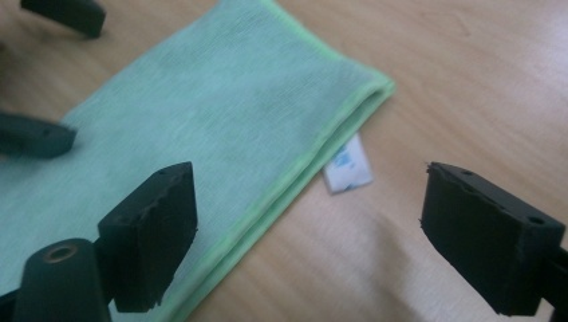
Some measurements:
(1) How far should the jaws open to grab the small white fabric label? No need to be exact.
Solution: approx. 21 mm
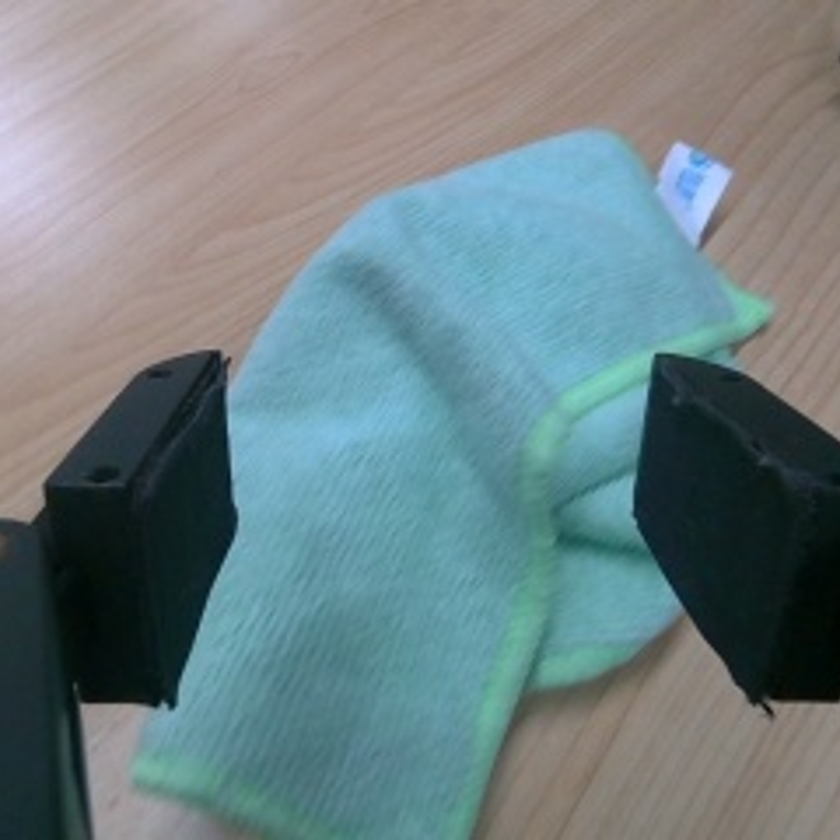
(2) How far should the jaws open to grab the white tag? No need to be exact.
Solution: approx. 18 mm
